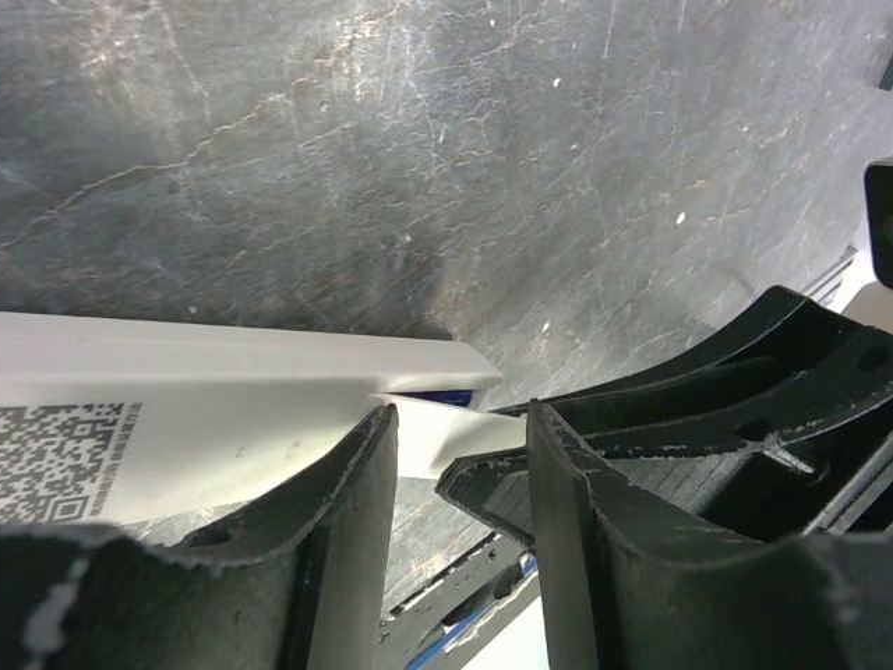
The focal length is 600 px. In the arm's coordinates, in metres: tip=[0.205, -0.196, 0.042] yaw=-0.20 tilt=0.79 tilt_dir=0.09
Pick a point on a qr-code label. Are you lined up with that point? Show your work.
Qr-code label: pixel (9, 464)
Spot straight below the gripper: (421, 385)
Gap right in the image ≈ -0.081 m
Gap up in the image ≈ 0.037 m, ignoring height (the point only appears below the landing spot because of the viewpoint)
Image right, in the arm's axes = (cos(yaw), sin(yaw)) = (cos(-0.20), sin(-0.20)) = (0.980, -0.199)
Image up, in the arm's axes = (-sin(yaw), cos(yaw)) = (0.199, 0.980)
Move = gap right · image right + gap up · image up = -0.081 · (0.980, -0.199) + 0.037 · (0.199, 0.980) = (-0.072, 0.052) m
New position = tip + move = (0.205, -0.196) + (-0.072, 0.052) = (0.133, -0.144) m
Length of the move = √((-0.072)² + 0.052²) = 0.089 m
Lined up (within 0.02 m)? 0.089 ≥ 0.02, so no
